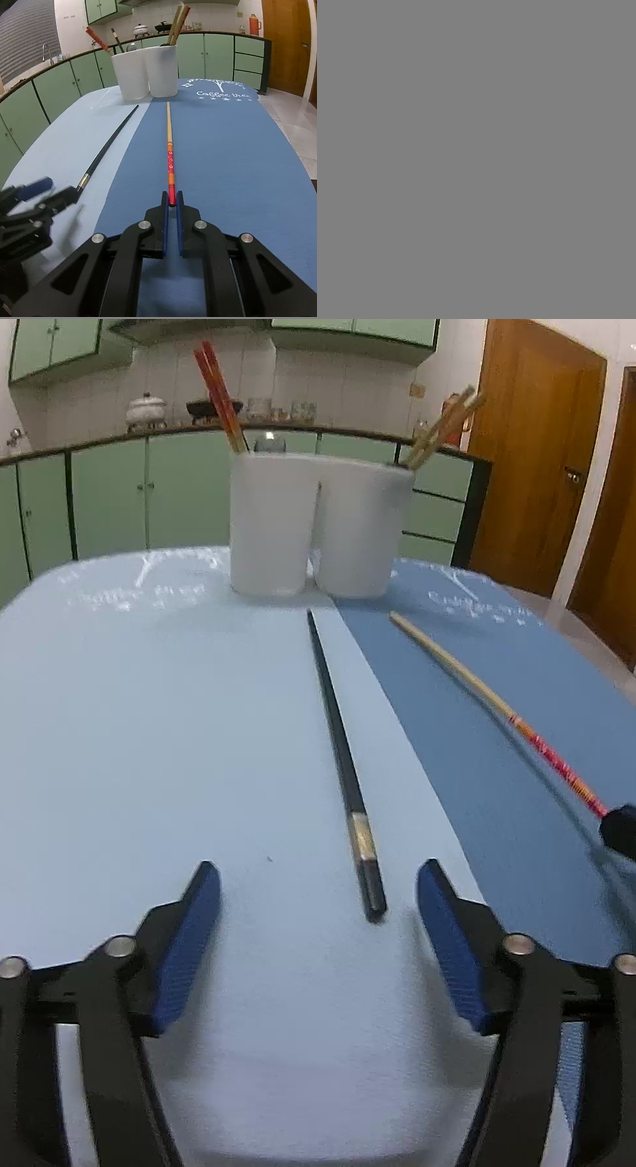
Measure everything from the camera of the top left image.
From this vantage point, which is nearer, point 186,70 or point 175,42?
point 175,42

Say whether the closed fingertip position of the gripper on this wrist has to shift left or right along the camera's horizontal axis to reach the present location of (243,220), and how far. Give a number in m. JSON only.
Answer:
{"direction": "right", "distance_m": 0.063}

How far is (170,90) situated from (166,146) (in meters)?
0.184

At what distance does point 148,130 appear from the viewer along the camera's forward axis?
0.236 metres

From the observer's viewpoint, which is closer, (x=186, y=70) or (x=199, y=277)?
(x=199, y=277)

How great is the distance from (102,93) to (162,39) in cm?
166.9

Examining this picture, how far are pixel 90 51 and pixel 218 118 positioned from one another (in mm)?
1978

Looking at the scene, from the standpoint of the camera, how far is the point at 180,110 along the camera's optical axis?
0.888 ft

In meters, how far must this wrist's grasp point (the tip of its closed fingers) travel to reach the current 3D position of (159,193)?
0.025

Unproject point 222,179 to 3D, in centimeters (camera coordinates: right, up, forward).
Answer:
(6.8, -2.2, 14.9)

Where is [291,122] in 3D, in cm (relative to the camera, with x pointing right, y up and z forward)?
(130.8, 36.9, 100.7)

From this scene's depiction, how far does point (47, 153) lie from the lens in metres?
0.251

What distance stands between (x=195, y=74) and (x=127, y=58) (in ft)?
5.741

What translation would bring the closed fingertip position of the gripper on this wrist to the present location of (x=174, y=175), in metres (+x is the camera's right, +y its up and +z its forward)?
(0.003, 0.020, 0.022)

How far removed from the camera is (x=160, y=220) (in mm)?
79

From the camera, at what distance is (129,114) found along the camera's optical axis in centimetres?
28.3

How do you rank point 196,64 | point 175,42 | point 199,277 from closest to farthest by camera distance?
point 199,277 < point 175,42 < point 196,64

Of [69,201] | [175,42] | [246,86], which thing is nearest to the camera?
[69,201]

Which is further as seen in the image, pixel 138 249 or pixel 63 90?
pixel 63 90

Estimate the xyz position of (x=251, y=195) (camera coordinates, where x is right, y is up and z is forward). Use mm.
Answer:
(93, -38, 127)

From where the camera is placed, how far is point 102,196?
0.157m

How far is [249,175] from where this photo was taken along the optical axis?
0.144 m

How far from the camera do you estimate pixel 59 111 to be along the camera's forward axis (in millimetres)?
1276

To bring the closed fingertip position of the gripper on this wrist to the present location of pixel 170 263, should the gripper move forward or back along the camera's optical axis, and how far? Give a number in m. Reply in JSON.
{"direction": "back", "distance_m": 0.030}

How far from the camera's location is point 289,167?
0.138 meters

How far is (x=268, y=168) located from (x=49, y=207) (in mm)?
238

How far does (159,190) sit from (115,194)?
48 mm
